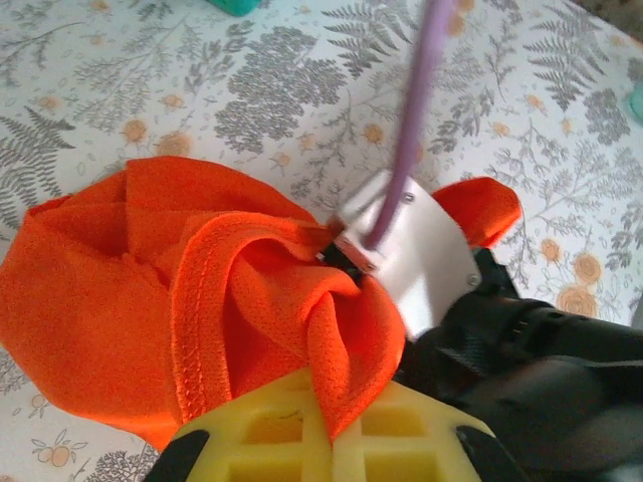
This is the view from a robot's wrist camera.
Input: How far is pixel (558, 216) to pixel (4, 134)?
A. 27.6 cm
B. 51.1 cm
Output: B
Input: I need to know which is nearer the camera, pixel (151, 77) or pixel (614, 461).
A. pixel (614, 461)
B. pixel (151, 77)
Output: A
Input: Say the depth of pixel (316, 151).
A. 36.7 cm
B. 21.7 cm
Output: A
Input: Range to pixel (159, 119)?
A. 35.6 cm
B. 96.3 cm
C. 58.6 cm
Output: A
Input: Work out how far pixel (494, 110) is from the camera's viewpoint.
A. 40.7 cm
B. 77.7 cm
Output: A
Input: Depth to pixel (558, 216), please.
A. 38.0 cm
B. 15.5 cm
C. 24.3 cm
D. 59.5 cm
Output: A
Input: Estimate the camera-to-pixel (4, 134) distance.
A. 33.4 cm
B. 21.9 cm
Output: A
